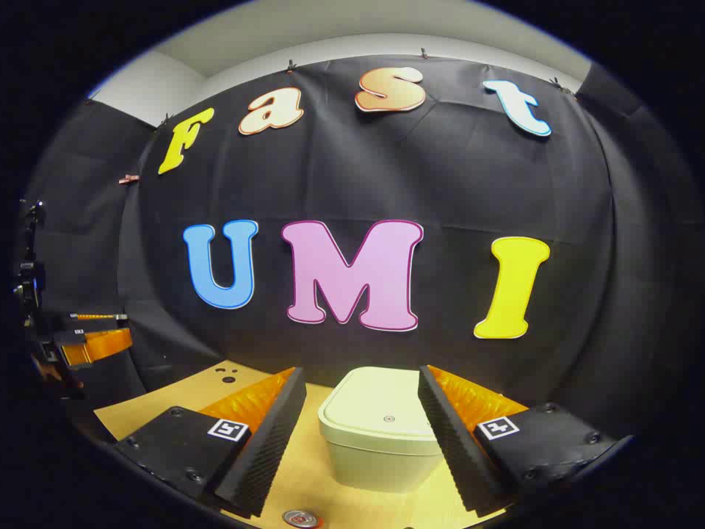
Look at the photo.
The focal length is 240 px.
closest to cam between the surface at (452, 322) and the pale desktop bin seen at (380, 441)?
the pale desktop bin seen at (380, 441)

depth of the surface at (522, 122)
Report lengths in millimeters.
386 millimeters

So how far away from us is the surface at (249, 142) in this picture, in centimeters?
59.5 centimeters

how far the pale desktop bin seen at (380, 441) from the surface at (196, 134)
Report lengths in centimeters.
107.9 centimeters

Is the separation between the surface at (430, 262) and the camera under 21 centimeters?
no

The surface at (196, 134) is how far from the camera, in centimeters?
59.6 centimeters

